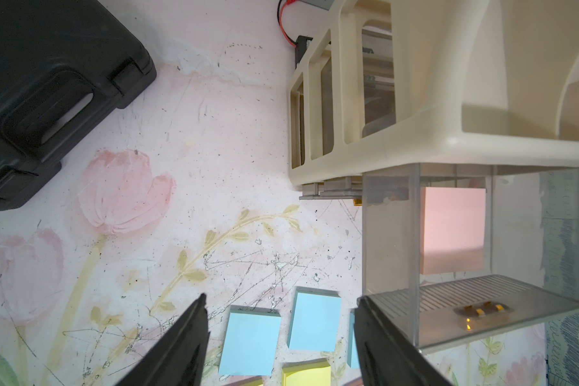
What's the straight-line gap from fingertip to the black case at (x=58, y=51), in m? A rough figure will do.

0.32 metres.

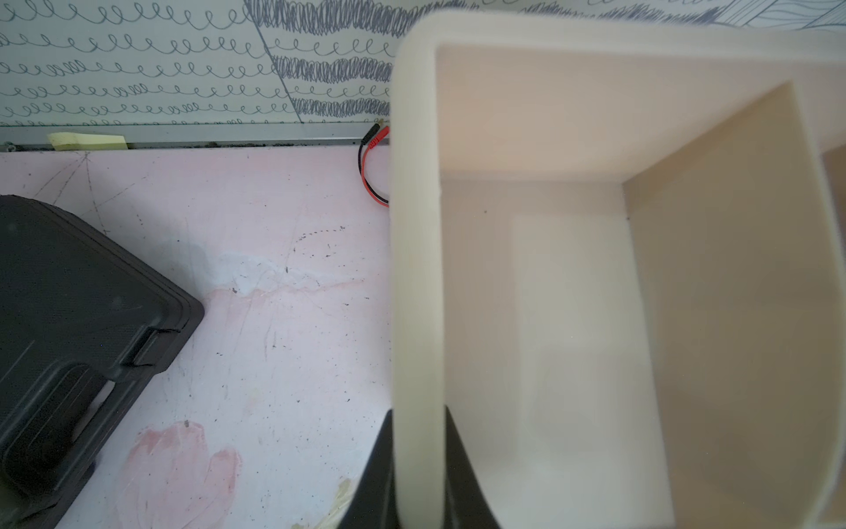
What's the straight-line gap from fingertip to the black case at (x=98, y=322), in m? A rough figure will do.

0.30 metres.

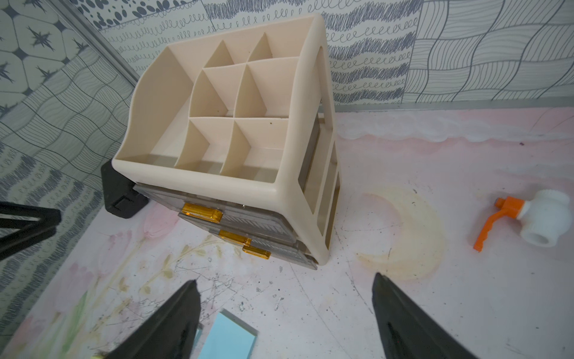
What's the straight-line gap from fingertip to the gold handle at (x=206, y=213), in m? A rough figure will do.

0.13 metres.

